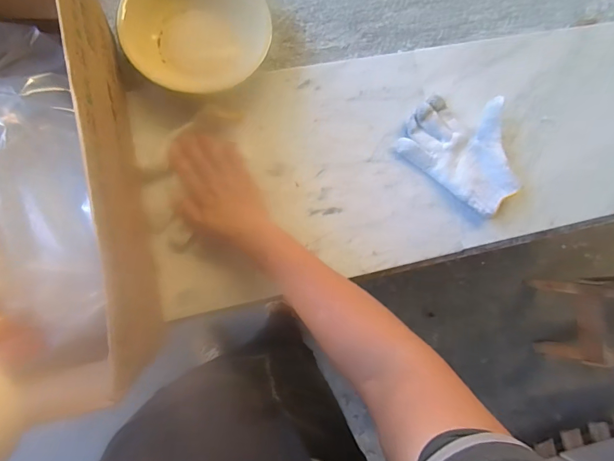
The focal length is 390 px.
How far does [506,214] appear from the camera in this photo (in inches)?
23.31

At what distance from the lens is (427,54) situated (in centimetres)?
58.5

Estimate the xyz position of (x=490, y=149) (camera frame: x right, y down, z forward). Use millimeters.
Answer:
(256, -114, 562)

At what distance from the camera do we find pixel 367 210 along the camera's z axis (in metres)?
0.57

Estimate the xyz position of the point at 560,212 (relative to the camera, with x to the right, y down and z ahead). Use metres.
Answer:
(0.384, -0.028, 0.614)

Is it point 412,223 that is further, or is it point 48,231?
point 412,223

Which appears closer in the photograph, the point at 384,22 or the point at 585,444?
the point at 384,22

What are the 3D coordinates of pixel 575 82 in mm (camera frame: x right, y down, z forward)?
(410, -227, 622)

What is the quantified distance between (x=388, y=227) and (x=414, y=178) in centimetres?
8.1

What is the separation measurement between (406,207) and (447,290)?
127.2cm

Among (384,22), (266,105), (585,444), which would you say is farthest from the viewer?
(585,444)

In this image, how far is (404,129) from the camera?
0.57 meters

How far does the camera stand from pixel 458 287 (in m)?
1.72

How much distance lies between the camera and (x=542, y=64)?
2.047ft

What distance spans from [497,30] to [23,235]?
2.336 feet

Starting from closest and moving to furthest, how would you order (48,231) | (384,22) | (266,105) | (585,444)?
(48,231)
(266,105)
(384,22)
(585,444)

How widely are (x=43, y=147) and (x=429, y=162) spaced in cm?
48.6

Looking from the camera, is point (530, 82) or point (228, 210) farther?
point (530, 82)

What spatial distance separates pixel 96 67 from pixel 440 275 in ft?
5.28

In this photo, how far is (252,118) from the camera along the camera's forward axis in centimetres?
51.9

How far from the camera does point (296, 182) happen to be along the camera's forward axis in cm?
53.2

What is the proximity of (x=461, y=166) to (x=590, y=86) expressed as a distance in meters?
0.26

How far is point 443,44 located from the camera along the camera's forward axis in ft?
1.98
